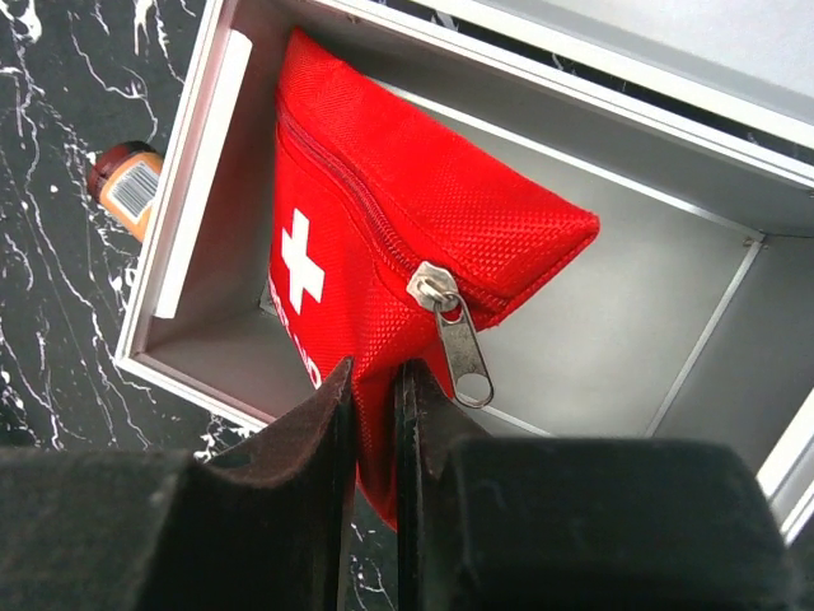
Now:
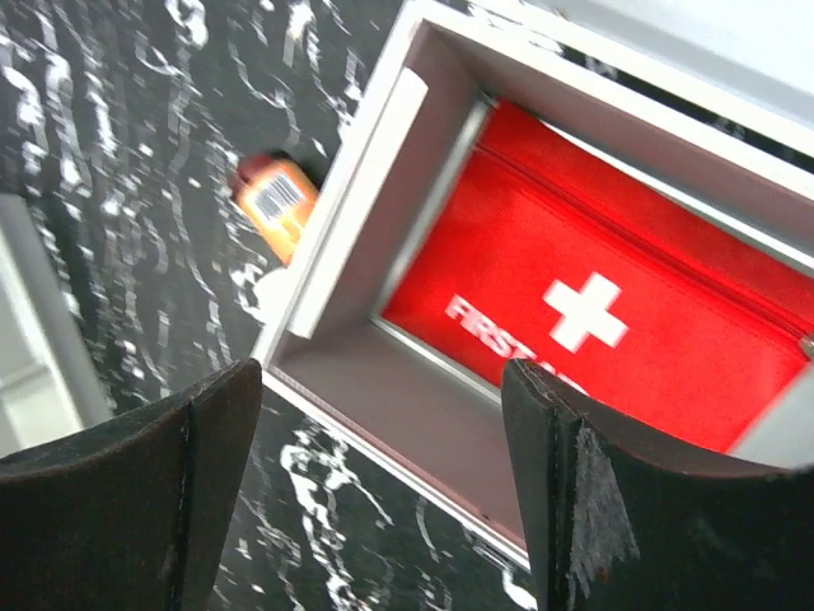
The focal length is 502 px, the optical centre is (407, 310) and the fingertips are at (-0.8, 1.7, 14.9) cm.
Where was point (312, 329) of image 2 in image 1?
[178, 310]
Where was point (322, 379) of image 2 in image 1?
[204, 365]
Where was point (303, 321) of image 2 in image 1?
[167, 304]
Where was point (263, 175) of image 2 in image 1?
[122, 169]
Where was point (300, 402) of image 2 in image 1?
[188, 393]
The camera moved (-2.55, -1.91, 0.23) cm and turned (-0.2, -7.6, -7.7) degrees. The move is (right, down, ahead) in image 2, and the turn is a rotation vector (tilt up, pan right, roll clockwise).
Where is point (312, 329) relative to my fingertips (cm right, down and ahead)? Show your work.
Same point in image 1: (178, 310)
Lens distortion: small
Without the rotation = (178, 310) rotated by (0.2, 7.6, 7.7) degrees = (256, 283)
Disparity in x = 256 - 312 = -56 px
Pixels from centre = 256 - 407 = -151 px
Depth = (focal length * move right - pixels from centre * move ahead) / disparity = (502 * (-2.55) - (-151) * 0.23) / (-56) = (-1280.1 - (-34.73)) / (-56) = -1245.37 / (-56) = 22.2 cm
Right of the camera = (x - centre x) * depth / focal length = (312 - 407) * 22.2 / 502 = -4.2 cm
Down from the camera = (y - centre y) * depth / focal length = (329 - 310) * 22.2 / 502 = 0.8 cm
From the fingertips = (right, down, depth) - fingertips = (-4.2, 0.8, 22.2) - (-0.8, 1.7, 14.9) = (-3.4, -0.9, 7.3) cm
Would closing now pinch that exact spot? no
